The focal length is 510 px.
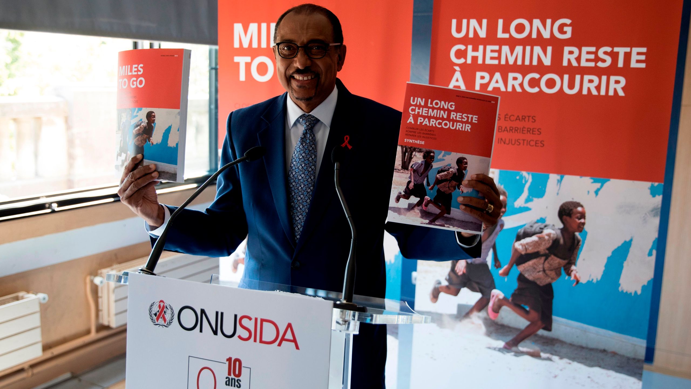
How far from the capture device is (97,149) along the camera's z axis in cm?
348

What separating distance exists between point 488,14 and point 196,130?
268cm

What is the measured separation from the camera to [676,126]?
272 cm

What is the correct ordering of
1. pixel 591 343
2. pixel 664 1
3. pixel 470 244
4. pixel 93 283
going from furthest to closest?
pixel 93 283
pixel 591 343
pixel 664 1
pixel 470 244

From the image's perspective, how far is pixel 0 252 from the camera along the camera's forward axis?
2762 mm

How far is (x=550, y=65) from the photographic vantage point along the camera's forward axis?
251 cm

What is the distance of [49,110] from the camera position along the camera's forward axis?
3164 millimetres

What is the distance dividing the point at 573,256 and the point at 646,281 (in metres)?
0.37

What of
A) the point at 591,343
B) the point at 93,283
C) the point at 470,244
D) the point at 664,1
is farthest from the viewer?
the point at 93,283

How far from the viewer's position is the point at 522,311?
286 cm

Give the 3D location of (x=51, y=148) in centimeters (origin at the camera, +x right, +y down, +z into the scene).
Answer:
(-187, -30, 322)

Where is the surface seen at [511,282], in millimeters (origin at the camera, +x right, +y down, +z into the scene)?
(934, 495, 2850)

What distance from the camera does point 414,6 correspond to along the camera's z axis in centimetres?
267

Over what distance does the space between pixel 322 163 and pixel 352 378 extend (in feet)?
1.87

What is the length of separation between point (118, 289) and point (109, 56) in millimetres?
1576

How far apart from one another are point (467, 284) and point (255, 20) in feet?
6.47

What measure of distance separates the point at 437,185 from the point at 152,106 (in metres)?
0.75

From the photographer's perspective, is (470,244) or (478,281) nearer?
(470,244)

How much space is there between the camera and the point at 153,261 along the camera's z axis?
999mm

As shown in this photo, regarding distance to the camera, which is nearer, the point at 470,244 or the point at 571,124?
the point at 470,244

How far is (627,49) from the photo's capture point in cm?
236

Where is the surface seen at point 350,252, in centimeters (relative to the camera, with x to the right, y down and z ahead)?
(1, 10, 91)

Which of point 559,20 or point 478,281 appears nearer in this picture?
point 559,20
